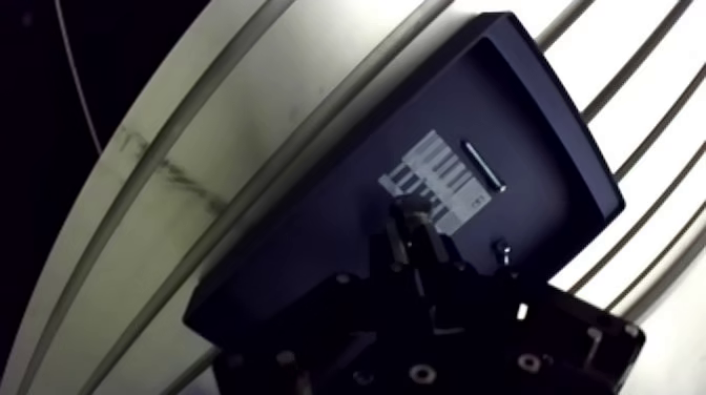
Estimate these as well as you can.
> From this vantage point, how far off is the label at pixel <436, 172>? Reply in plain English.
The depth at the label at pixel <436, 172> is 186 millimetres.
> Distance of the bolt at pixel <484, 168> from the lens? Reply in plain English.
The bolt at pixel <484, 168> appears at a camera distance of 184 millimetres.
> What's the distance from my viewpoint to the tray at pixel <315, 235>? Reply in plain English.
The tray at pixel <315, 235> sits 197 millimetres from the camera.
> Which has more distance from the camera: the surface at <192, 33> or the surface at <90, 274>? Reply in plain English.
Comparing how far the surface at <90, 274> and the surface at <192, 33> are from the camera, the farther is the surface at <90, 274>.
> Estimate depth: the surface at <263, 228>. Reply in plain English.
As far as I can tell, the surface at <263, 228> is 184 millimetres from the camera.
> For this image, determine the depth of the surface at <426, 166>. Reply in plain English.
From the viewpoint of this photo, the surface at <426, 166> is 184 millimetres away.
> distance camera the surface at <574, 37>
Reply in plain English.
In camera coordinates, the surface at <574, 37> has a depth of 169 millimetres.
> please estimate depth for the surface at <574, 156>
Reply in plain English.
In this image, the depth of the surface at <574, 156> is roughly 163 millimetres.
